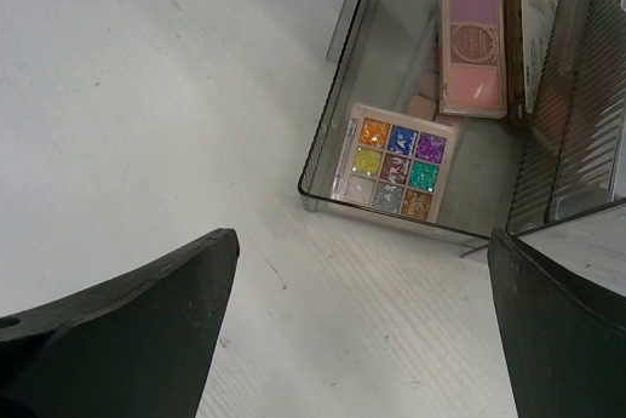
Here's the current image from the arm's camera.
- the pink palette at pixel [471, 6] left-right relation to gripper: right
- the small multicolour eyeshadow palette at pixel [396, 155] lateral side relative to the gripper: right
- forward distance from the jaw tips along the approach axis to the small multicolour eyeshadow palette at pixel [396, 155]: 0.131 meters
